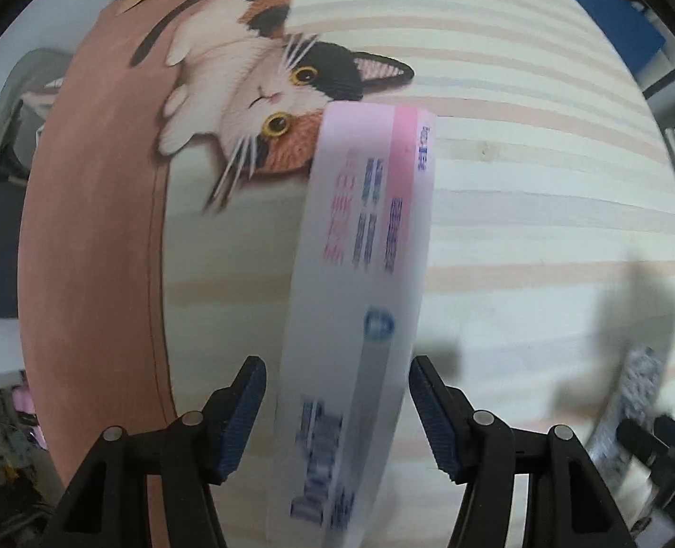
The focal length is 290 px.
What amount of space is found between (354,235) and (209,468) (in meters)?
0.088

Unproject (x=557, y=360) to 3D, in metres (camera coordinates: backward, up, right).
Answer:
(-0.133, -0.051, 0.132)

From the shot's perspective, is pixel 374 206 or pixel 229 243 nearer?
pixel 374 206

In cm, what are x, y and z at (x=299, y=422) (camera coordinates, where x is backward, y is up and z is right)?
(-9.5, -5.3, -1.4)

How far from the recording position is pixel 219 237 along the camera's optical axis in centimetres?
16.1

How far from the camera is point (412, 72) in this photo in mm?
160

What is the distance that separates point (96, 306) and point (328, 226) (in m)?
0.203

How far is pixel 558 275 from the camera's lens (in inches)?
5.45

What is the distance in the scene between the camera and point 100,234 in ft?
0.588

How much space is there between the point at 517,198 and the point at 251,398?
0.559 ft

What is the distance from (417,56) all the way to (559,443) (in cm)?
23.0

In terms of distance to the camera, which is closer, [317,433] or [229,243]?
[317,433]

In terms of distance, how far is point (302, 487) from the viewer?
8.9 centimetres

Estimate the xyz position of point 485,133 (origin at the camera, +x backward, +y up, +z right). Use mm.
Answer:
(-151, 89, 92)

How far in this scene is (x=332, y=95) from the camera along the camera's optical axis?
0.533 ft

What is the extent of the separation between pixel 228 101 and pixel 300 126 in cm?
6.4

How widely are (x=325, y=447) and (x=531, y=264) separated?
143mm

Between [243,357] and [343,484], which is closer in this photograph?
[343,484]

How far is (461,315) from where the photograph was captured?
144 mm

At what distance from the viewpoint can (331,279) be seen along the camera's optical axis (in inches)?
4.11

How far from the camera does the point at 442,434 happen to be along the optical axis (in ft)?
0.225
